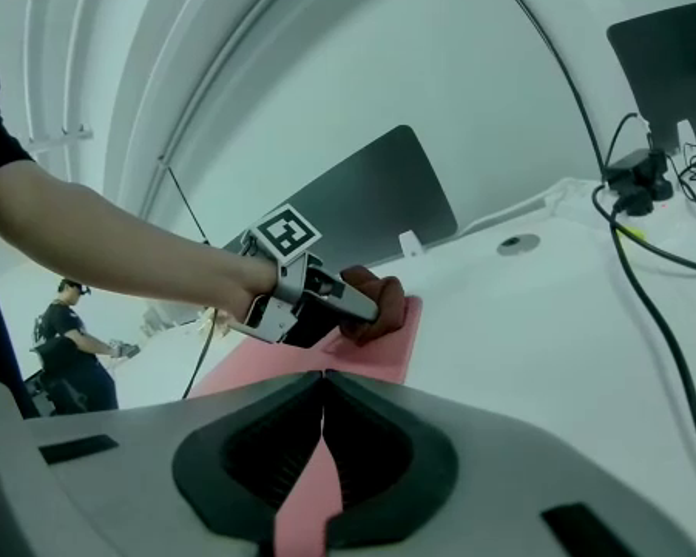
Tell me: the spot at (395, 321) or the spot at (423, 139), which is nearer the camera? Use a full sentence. Between the spot at (423, 139) and the spot at (395, 321), the nearer to the camera turns out to be the spot at (395, 321).
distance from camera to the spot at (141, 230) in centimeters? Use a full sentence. The spot at (141, 230) has a depth from the camera of 17.2 cm.
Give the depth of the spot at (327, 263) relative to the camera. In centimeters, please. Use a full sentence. The z-distance from the camera to the spot at (327, 263) is 60.8 cm.
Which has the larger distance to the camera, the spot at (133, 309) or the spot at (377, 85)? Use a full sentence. Of the spot at (133, 309) and the spot at (377, 85), the more distant from the viewpoint is the spot at (133, 309).
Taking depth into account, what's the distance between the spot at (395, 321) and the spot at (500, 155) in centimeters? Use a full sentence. From the spot at (395, 321) to the spot at (500, 155) it is 57.2 cm.
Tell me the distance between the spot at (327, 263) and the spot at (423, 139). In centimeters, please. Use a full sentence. The distance separating the spot at (327, 263) and the spot at (423, 139) is roughly 45.0 cm.
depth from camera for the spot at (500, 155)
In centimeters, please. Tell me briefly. The spot at (500, 155) sits 53.0 cm from the camera.
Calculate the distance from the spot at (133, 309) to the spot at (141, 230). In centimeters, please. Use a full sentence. The segment joining the spot at (133, 309) and the spot at (141, 230) has a length of 315.7 cm.
